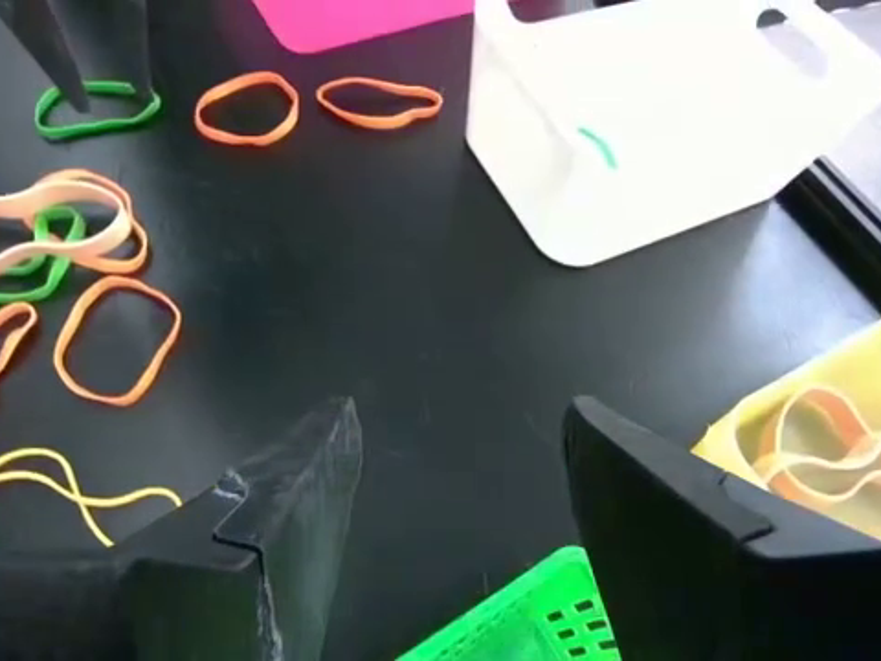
You're trying to reach the green basket at x=536, y=616. Move left or right? Reply in plain English.

Confirmed: right.

What is the projected distance from the fingertips to the green basket at x=536, y=616 along the approach direction? Reply in plain English.

About 3.1 inches, forward only.

wrist camera: gripper needs up or down to point at the green basket at x=536, y=616? Reply in plain English.

Shift down.

